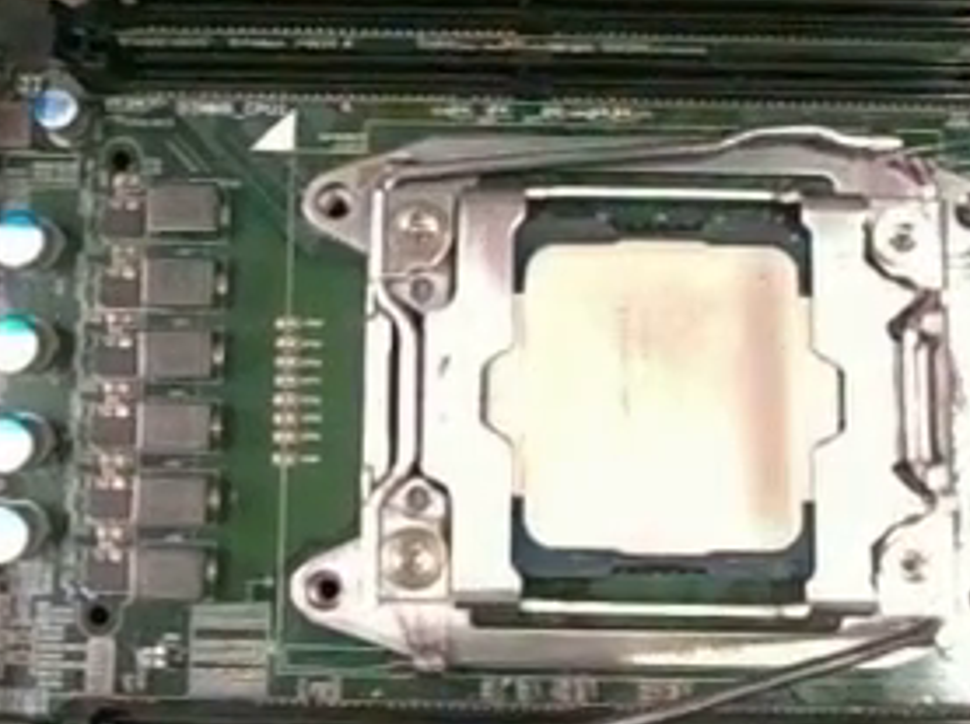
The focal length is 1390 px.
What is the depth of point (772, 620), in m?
0.193
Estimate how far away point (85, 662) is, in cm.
19.6
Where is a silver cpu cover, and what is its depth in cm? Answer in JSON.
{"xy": [656, 351], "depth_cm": 19.4}
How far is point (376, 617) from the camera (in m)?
0.195
